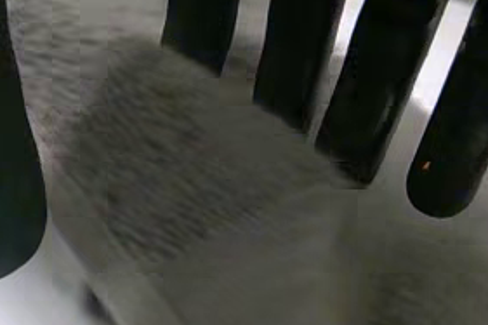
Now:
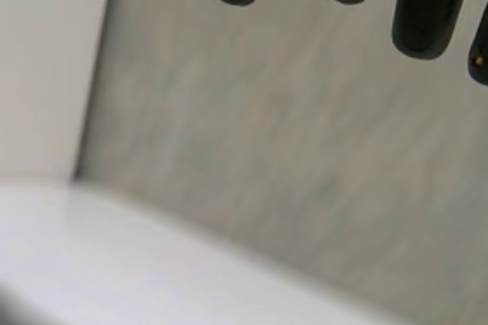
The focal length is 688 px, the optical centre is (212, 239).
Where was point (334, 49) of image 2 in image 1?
out of view
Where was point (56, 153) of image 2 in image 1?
out of view
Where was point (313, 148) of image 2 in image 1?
out of view
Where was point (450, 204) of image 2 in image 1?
out of view
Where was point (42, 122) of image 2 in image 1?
out of view
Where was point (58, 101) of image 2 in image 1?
out of view
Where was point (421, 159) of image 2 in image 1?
out of view
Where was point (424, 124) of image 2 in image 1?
out of view
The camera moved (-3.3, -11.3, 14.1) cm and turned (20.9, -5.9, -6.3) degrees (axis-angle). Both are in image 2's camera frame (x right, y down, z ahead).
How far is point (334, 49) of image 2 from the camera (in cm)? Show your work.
Match in image 1: out of view, so can't triangulate
Depth by eye ≈ 66.1 cm
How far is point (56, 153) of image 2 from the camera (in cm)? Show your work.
Match in image 1: out of view, so can't triangulate
Depth by eye ≈ 85.7 cm
